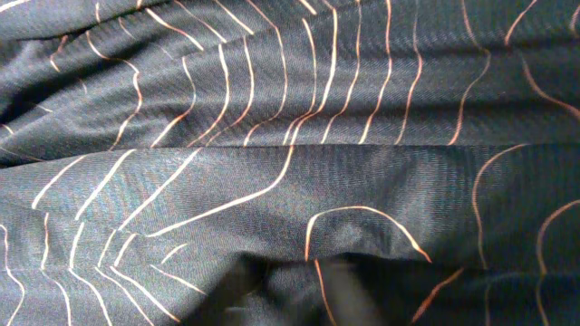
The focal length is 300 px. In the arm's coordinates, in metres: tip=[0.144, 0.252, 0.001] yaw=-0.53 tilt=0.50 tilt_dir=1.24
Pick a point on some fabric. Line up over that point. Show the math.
Fabric: pixel (288, 162)
Going straight down, the gripper lands at: (289, 267)
Gap right in the image ≈ 0.001 m
Gap up in the image ≈ 0.033 m
Image right, in the arm's axes = (cos(yaw), sin(yaw)) = (cos(-0.53), sin(-0.53)) = (0.863, -0.506)
Image up, in the arm's axes = (-sin(yaw), cos(yaw)) = (0.506, 0.863)
Move = gap right · image right + gap up · image up = 0.001 · (0.863, -0.506) + 0.033 · (0.506, 0.863) = (0.018, 0.028) m
Goal = tip + move = (0.144, 0.252) + (0.018, 0.028) = (0.162, 0.280) m
Distance to move = √(0.018² + 0.028²) = 0.033 m
Lined up before the move (within 0.02 m)? 0.033 ≥ 0.02, so no
